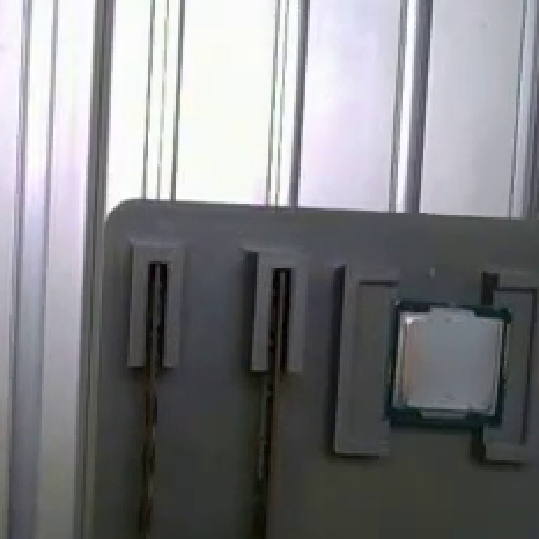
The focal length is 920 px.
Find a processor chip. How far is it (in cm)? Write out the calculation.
Pixel: (447, 345)
Edge pixels: (444, 423), (453, 306)
Size in pixels = √((453 − 444)² + (423 − 306)²) = 117 px
Physical size ≈ 3.6 cm
Depth = focal length × physical size ÷ size in pixels = 920 × 3.6 ÷ 117 = 28.3 cm
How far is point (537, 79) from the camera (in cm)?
29.1
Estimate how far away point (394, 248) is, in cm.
28.4
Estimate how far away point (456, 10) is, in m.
0.287
